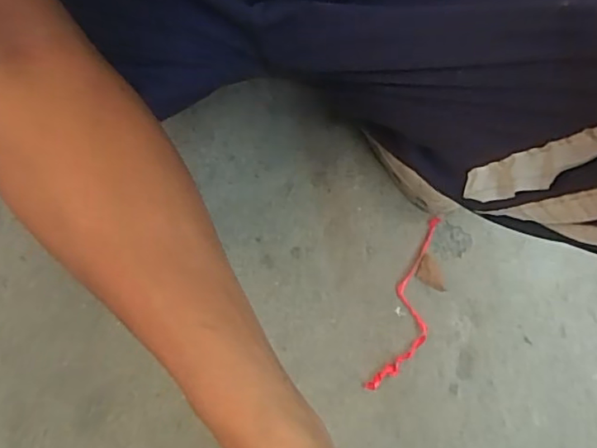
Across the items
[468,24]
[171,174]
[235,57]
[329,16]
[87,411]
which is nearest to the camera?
[171,174]

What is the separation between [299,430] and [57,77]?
19.6cm

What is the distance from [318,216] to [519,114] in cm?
35.9

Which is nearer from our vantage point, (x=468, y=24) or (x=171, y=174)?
(x=171, y=174)

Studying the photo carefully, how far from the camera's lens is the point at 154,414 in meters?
0.591

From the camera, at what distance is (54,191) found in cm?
24.7

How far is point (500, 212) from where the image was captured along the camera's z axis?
30.5 cm

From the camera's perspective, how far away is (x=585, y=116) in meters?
0.278

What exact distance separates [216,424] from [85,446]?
16.75 inches

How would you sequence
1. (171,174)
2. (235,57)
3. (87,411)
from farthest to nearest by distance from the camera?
(87,411)
(235,57)
(171,174)

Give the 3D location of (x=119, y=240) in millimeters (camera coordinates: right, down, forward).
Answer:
(-82, 8, 247)

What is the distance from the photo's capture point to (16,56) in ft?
0.815

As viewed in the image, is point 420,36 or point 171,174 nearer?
point 171,174

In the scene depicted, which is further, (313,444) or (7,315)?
(7,315)

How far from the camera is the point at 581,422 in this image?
1.961 feet

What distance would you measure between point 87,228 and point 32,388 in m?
0.435

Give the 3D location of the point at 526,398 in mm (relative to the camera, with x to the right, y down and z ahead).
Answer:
(253, 194, 604)

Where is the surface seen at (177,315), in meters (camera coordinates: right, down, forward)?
(-0.054, 0.041, 0.241)

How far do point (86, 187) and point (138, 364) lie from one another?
1.324 ft

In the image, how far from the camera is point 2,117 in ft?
0.815

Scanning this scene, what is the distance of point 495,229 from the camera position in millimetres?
638

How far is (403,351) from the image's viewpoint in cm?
61.0

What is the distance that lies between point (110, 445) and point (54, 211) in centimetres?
42.1
